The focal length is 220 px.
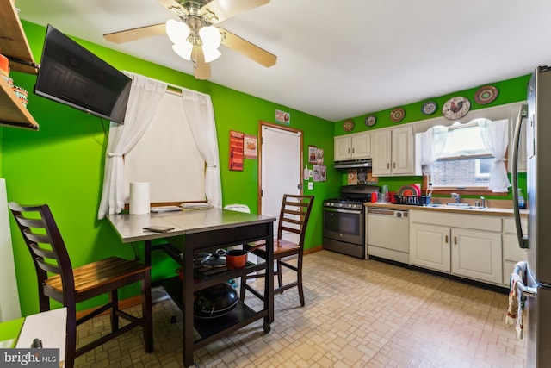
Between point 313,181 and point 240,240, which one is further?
point 313,181

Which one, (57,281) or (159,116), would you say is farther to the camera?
(159,116)

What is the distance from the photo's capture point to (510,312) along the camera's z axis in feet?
3.69

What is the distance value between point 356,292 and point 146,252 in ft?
7.34

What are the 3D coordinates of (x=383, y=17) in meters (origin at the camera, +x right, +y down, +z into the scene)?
(0.84, -1.30, 1.71)

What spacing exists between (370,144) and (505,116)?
1.66 metres

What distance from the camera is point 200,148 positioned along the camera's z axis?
2645mm

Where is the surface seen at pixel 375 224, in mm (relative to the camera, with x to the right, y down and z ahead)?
(1596, 644, 3482)

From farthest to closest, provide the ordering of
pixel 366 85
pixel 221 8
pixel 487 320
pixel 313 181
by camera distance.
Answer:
pixel 313 181 > pixel 366 85 > pixel 487 320 > pixel 221 8

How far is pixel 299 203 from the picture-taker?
7.57ft

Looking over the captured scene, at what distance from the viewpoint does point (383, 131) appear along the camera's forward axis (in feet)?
12.3

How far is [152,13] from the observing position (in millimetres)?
1696

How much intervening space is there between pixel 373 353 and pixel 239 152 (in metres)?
2.53

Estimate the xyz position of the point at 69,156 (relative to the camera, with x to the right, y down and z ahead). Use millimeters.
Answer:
(-1815, -242, 1926)

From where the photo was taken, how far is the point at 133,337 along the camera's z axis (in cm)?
173

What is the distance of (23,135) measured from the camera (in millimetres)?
1747

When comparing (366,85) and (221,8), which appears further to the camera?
(366,85)

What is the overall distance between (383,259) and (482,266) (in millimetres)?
1178

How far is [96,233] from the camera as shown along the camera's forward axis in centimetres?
204

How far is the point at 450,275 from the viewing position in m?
2.79

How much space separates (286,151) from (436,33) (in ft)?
7.46

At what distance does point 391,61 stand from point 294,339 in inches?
111

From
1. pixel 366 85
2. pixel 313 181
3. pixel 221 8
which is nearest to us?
pixel 221 8
